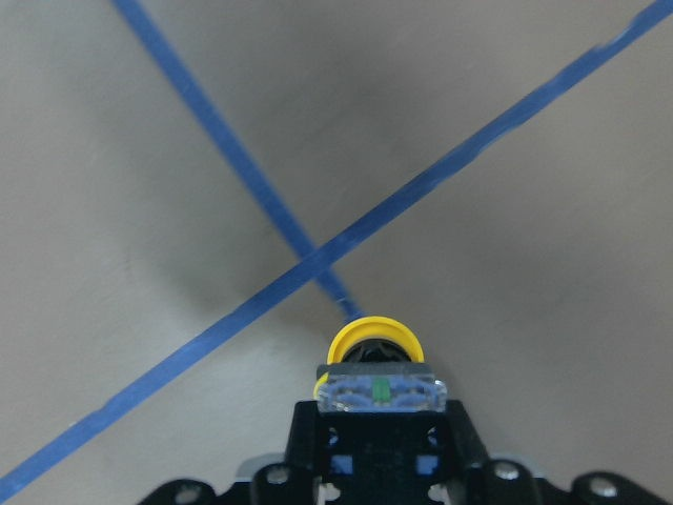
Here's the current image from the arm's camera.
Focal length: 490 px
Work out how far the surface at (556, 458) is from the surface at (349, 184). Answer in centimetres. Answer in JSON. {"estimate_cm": 17.6}
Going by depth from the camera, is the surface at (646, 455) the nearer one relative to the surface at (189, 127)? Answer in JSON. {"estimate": false}
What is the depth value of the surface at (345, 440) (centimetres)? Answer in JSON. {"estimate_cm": 13.1}
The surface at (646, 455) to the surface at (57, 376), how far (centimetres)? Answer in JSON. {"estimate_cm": 29.7}
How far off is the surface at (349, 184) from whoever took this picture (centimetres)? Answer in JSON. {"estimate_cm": 23.1}
